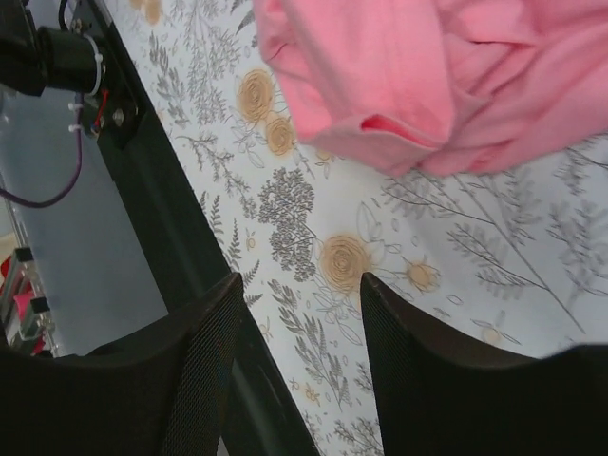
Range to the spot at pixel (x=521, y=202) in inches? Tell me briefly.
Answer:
7.2 inches.
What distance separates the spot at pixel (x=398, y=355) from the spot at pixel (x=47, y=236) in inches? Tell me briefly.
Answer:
~28.4 inches
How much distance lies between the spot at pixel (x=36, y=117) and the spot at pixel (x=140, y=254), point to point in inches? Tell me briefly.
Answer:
My estimate is 14.9 inches.
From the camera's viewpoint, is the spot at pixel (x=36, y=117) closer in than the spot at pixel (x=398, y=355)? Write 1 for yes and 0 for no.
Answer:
0
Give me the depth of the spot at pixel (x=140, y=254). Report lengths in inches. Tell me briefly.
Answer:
About 17.1 inches from the camera.
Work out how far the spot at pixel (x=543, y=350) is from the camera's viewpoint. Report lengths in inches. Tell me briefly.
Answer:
That's 7.2 inches.
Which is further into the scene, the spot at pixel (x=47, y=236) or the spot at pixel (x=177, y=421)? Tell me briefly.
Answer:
I think the spot at pixel (x=47, y=236).
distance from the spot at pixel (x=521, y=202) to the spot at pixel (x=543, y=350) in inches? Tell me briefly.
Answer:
Approximately 2.9 inches.
